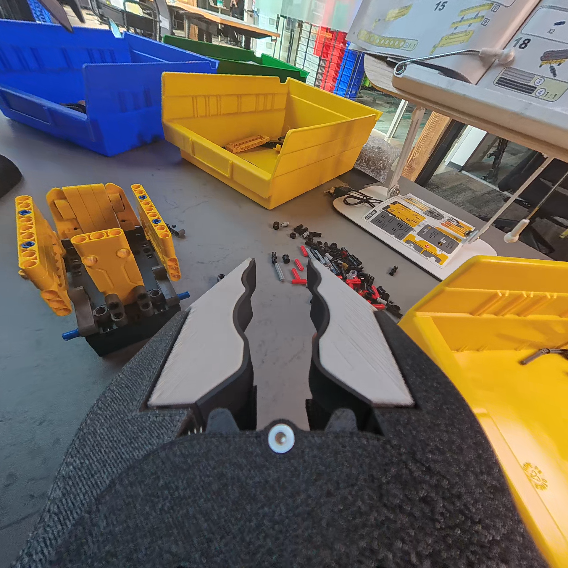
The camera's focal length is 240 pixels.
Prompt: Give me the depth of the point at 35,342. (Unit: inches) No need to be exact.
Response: 6

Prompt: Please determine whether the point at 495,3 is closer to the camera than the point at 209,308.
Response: no

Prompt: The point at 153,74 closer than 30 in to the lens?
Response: yes

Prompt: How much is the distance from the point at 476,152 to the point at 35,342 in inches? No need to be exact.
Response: 168

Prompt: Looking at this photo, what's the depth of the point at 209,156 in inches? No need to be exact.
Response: 12

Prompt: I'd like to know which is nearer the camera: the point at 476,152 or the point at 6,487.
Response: point at 6,487

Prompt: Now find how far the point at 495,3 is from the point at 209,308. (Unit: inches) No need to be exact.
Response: 14

